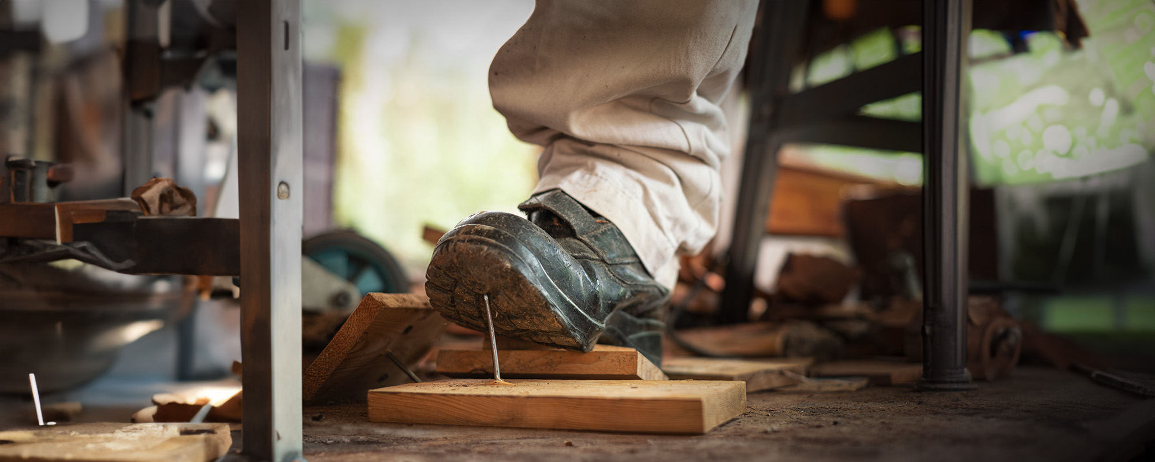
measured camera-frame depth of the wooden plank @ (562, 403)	0.713 m
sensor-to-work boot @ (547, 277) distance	0.777 m
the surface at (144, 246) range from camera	0.713 m
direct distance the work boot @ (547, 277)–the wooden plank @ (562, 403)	0.115 m
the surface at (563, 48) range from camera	0.907 m
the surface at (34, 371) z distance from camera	1.015 m
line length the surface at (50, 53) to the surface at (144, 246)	0.535 m
